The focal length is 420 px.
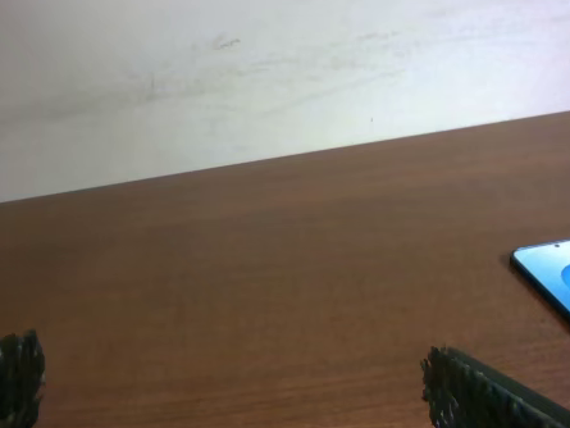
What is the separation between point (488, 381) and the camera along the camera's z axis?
0.084 meters

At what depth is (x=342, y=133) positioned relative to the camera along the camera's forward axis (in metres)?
0.614

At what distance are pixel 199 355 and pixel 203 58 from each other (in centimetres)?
39.3

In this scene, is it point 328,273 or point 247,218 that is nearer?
point 328,273

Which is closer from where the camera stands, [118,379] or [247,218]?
[118,379]

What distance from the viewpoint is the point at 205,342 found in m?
0.326

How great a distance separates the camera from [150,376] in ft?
0.991

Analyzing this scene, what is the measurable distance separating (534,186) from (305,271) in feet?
0.887

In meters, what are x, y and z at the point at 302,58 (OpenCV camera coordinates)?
(0.022, -0.205, 0.557)

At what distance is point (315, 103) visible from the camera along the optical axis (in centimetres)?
58.9

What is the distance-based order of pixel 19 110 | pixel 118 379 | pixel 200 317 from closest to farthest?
pixel 118 379 → pixel 200 317 → pixel 19 110

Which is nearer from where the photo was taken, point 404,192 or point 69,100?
point 404,192

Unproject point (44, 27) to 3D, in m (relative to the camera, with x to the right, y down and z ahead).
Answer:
(-0.311, -0.242, 0.508)

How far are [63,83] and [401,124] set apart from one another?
1.565 ft

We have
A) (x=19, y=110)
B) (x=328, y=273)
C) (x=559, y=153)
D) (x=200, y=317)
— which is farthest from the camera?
(x=19, y=110)

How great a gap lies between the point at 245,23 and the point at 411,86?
0.240m

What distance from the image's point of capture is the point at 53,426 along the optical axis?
273 mm

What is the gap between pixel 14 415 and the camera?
80mm

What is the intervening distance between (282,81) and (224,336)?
37.1 centimetres

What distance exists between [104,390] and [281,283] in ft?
0.555

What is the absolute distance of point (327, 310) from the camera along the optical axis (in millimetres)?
343

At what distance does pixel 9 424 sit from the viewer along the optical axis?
78 mm

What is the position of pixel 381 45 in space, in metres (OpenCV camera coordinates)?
(0.123, -0.219, 0.557)
